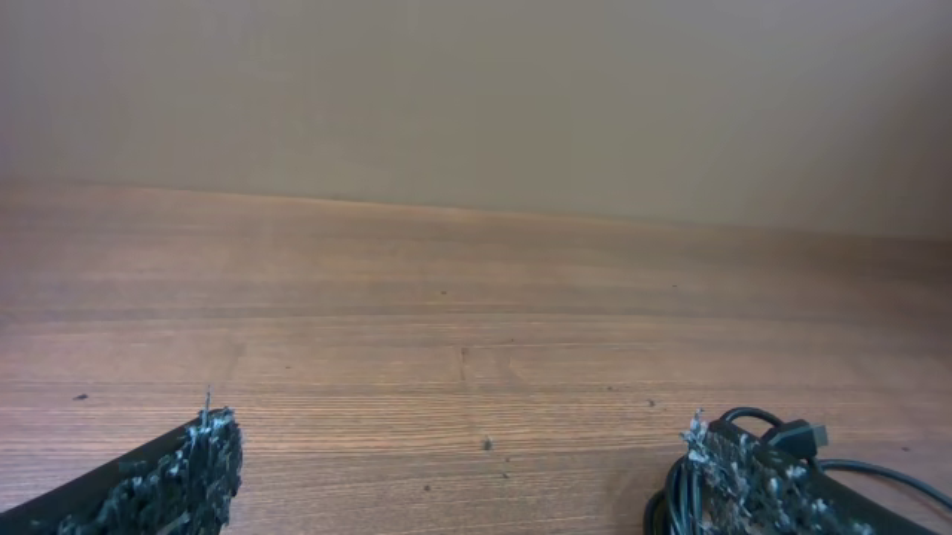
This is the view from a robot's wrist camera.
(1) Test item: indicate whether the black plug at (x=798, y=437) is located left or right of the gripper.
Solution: right
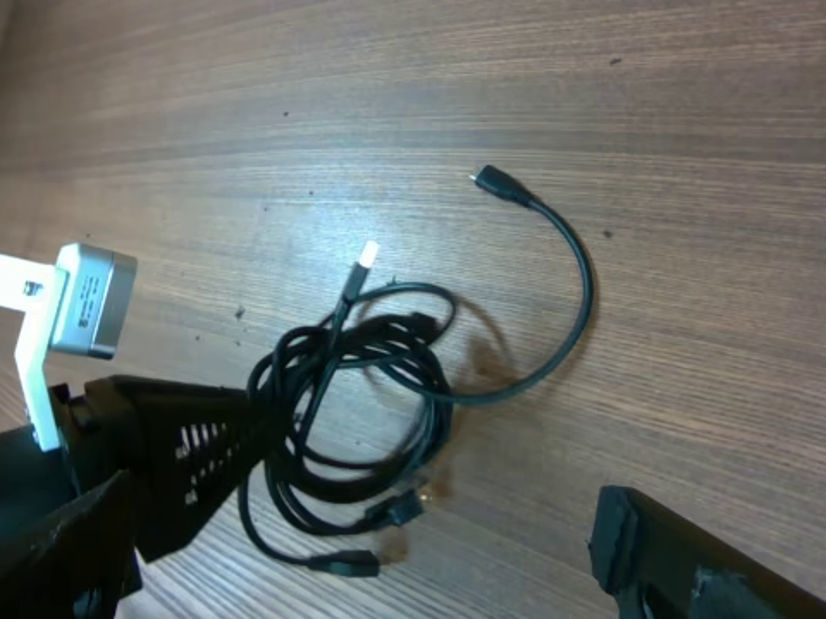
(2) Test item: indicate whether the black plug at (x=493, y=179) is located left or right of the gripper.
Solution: right
